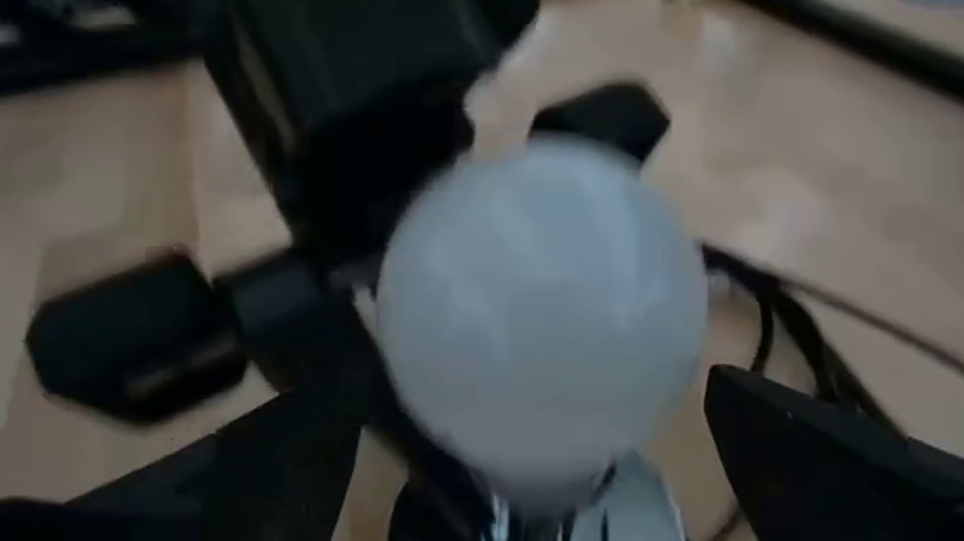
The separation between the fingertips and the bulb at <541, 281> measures 0.028 meters.
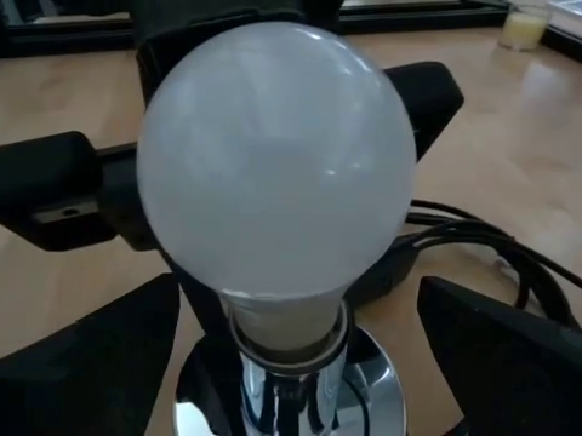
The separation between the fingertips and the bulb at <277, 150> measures 0.053 meters.
